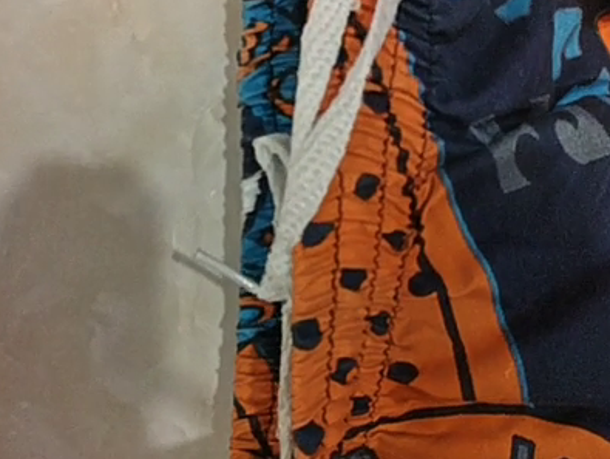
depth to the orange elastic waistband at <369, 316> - 10.2 centimeters
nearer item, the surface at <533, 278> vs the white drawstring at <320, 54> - The white drawstring at <320, 54>
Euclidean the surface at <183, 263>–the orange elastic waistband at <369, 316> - 4.4 centimeters
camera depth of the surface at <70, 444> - 11.1 centimeters
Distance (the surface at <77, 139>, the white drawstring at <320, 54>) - 6.2 centimeters
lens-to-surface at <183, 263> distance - 11.8 centimeters
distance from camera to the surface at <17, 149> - 11.1 centimeters
